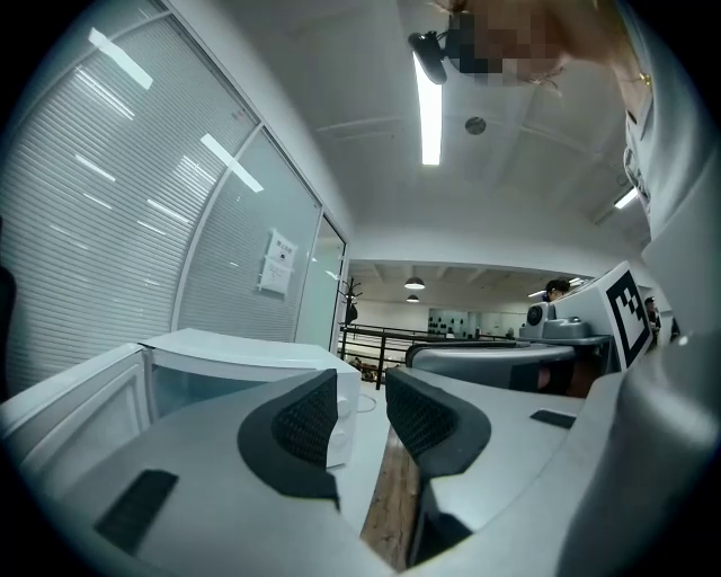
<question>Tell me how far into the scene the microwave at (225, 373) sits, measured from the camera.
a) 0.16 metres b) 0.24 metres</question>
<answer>b)</answer>
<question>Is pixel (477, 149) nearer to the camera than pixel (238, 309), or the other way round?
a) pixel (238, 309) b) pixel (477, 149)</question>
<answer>a)</answer>
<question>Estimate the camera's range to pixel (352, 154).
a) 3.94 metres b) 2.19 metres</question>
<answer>b)</answer>
